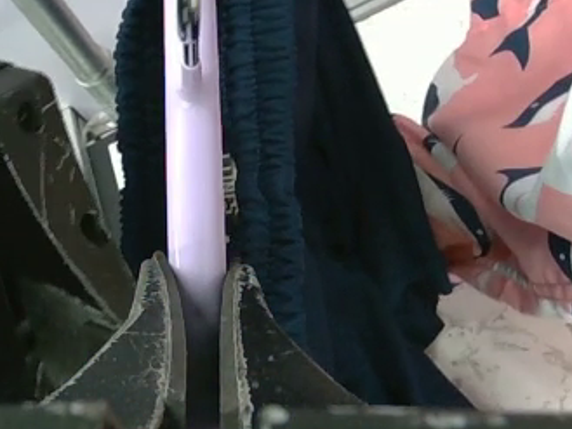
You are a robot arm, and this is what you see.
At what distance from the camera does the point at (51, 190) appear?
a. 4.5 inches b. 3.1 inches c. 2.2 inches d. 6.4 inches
d
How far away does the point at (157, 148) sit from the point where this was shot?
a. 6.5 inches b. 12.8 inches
a
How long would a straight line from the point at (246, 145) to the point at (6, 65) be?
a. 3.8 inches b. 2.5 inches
b
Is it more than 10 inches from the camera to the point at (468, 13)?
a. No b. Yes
b
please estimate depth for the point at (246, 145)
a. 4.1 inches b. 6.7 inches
b
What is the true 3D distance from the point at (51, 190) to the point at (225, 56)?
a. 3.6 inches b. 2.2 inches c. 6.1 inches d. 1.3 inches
b
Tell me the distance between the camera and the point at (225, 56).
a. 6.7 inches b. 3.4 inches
a
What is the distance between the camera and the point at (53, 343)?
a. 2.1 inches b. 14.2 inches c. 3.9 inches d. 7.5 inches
d
